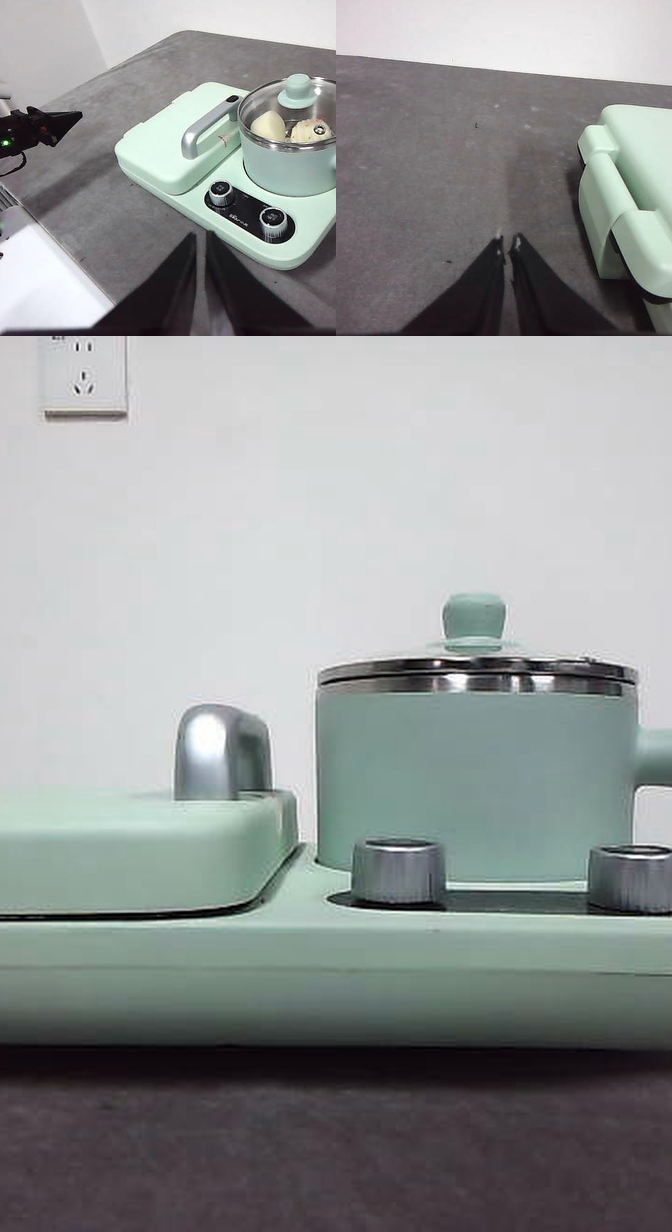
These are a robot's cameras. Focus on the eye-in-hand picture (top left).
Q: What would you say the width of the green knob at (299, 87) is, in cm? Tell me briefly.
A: A grasp on the green knob at (299, 87) requires a jaw opening of about 3.9 cm.
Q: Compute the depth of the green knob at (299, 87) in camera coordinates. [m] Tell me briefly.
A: The green knob at (299, 87) has a depth from the camera of 0.389 m.
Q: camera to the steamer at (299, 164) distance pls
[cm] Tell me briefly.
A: The distance between the lens and the steamer at (299, 164) is 38.3 cm.
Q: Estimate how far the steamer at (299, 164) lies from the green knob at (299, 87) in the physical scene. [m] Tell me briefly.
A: As the crow flies, the green knob at (299, 87) to the steamer at (299, 164) is 0.094 m.
